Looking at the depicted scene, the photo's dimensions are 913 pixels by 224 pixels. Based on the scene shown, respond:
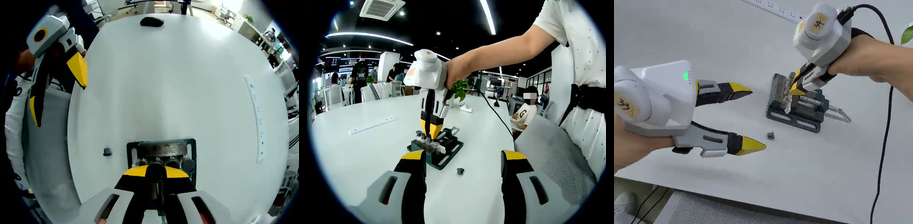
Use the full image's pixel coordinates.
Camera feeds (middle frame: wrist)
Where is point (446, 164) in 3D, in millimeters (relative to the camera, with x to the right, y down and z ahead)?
(-42, 151, 240)

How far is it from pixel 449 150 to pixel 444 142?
3.2 cm

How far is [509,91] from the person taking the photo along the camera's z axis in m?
4.857

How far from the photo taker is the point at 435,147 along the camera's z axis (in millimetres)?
242

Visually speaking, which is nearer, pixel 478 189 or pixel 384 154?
pixel 478 189

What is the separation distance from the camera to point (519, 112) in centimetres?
113.3

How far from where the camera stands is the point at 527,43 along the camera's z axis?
0.542 feet

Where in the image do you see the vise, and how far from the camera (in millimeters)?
[447, 156], 277 millimeters

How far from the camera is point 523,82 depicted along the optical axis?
17.209 feet

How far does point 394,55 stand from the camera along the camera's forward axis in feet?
13.349

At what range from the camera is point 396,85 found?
2581 mm

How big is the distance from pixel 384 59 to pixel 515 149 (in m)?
6.267

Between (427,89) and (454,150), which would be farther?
(454,150)

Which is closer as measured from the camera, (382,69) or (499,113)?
(499,113)

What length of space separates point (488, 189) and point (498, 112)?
2.596 ft

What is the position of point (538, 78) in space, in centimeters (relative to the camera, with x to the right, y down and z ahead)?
(403.4, -165.1, 381.9)

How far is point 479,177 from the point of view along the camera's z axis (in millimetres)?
208

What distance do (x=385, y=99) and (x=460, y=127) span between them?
35.28 inches
